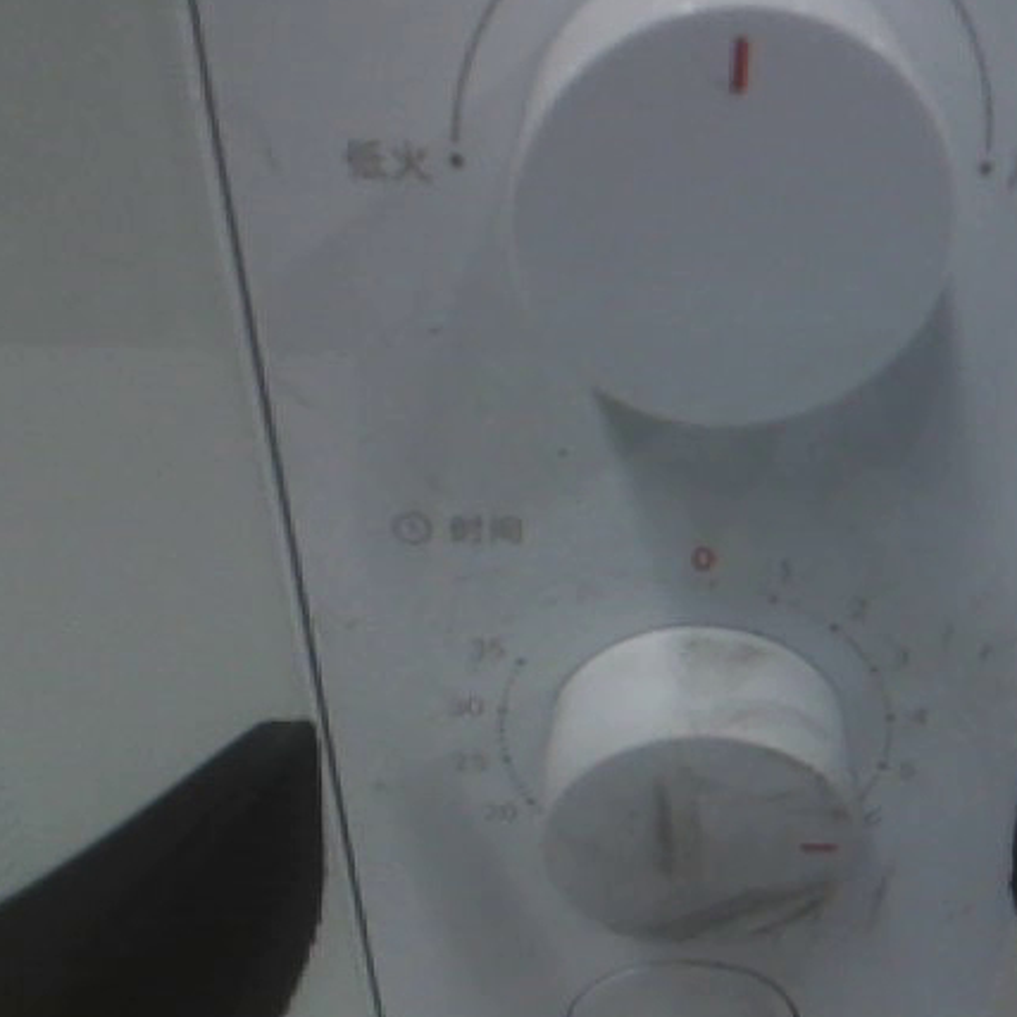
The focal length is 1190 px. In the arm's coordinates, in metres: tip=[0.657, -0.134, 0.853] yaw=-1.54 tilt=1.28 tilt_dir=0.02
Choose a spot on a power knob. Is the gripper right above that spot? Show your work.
Power knob: at (732, 217)
Spot straight below the gripper: below the image
Gap right in the image ≈ 0.003 m
Gap up in the image ≈ 0.019 m
Image right, in the arm's axes = (cos(yaw), sin(yaw)) = (cos(-1.54), sin(-1.54)) = (0.031, -1.000)
Image up, in the arm's axes = (-sin(yaw), cos(yaw)) = (1.000, 0.031)
Move = gap right × image right + gap up × image up = 0.003 × (0.031, -1.000) + 0.019 × (1.000, 0.031) = (0.019, -0.002) m
New position = tip + move = (0.657, -0.134) + (0.019, -0.002) = (0.676, -0.136) m
Distance to move = √(0.019² + (-0.002)²) = 0.019 m
Lined up (within 0.02 m)? 0.019 < 0.02, so yes
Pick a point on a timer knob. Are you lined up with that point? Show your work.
Timer knob: at (696, 775)
Spot straight below the gripper: below the image
Gap right in the image ≈ 0.003 m
Gap up in the image ≈ 0.012 m
Image right, in the arm's axes = (cos(yaw), sin(yaw)) = (cos(-1.54), sin(-1.54)) = (0.031, -1.000)
Image up, in the arm's axes = (-sin(yaw), cos(yaw)) = (1.000, 0.031)
Move = gap right × image right + gap up × image up = 0.003 × (0.031, -1.000) + 0.012 × (1.000, 0.031) = (0.012, -0.003) m
New position = tip + move = (0.657, -0.134) + (0.012, -0.003) = (0.669, -0.137) m
Distance to move = √(0.012² + (-0.003)²) = 0.012 m
Lined up (within 0.02 m)? 0.012 < 0.02, so yes
